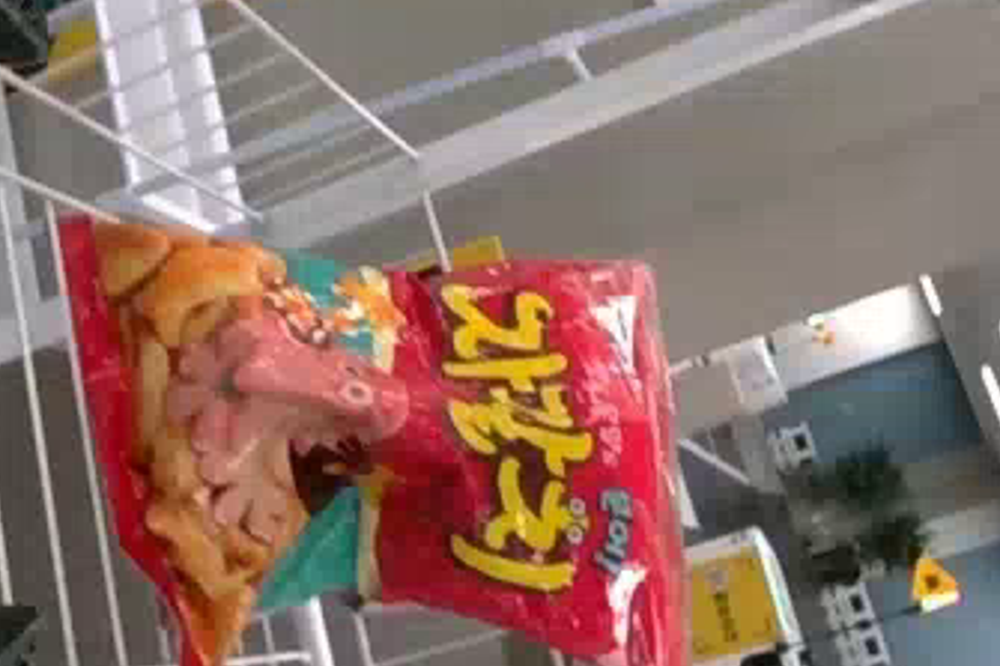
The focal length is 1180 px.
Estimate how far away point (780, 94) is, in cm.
151.3
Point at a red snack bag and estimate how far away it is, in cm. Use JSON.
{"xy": [523, 515], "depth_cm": 37.5}
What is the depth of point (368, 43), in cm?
174.3
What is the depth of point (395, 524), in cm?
39.1
